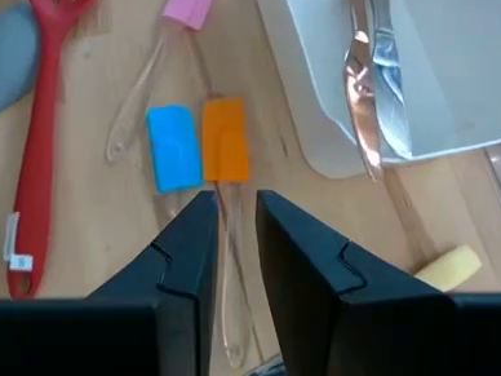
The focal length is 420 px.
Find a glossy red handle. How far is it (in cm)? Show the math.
Location: (32, 202)
Endpoints: (21, 166), (53, 170)
Apparent size = √((53 - 21)² + (170 - 166)²) = 32 px
Physical size ≈ 1.9 cm
Distance from the camera = focal length · physical size / apparent size = 420 · 1.9 / 32 = 24.9 cm
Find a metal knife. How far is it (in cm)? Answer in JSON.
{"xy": [391, 110], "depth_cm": 23.8}
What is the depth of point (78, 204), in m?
0.28
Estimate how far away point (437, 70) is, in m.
0.33
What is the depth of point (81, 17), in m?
0.32
